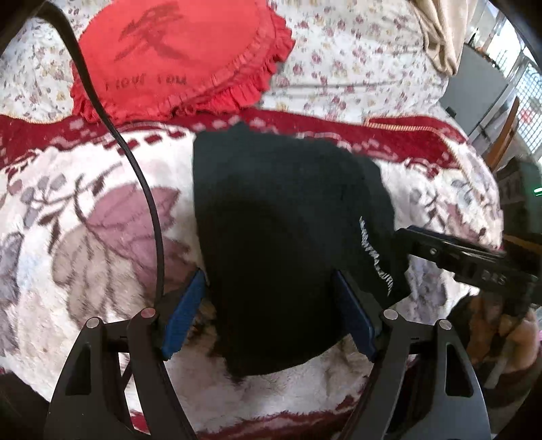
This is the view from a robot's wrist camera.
Which is the closer of the two, pixel [372, 86] or the black pants near [288, 230]? Tell me briefly. Answer: The black pants near [288, 230], I think.
How far into the scene is pixel [197, 383], counting from the camera? Round it. Tell me briefly. Answer: Approximately 11 cm.
Which has the larger distance to the camera, pixel [308, 348] or pixel [397, 66]? Tell me briefly. Answer: Pixel [397, 66] sits farther back.
Give the depth of pixel [364, 376] relative to the camera. Round it. Tell me briefly. Answer: Close to 14 cm.
What's the z-distance of pixel [156, 147] from the camera? Round it. Tell me briefly. Answer: Pixel [156, 147] sits about 20 cm away.
